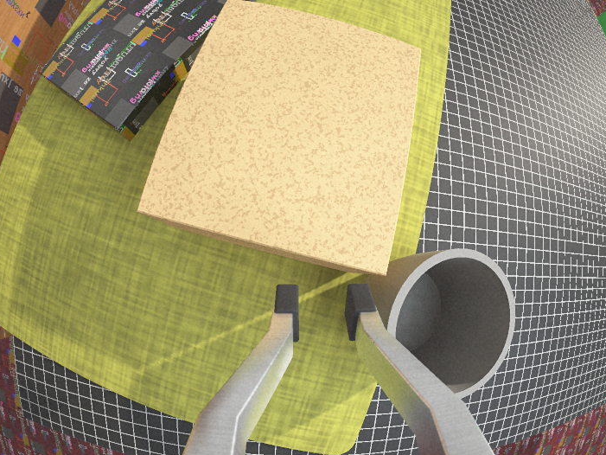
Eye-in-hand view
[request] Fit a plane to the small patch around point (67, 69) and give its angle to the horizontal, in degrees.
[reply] 0
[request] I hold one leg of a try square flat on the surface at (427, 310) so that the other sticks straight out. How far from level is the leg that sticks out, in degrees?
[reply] 90
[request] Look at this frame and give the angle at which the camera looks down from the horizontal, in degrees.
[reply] 81
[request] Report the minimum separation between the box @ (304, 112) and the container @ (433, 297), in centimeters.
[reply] 0.9
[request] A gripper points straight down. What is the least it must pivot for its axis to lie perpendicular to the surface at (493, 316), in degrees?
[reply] 90
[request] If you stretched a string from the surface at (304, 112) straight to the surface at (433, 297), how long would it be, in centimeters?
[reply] 17.5
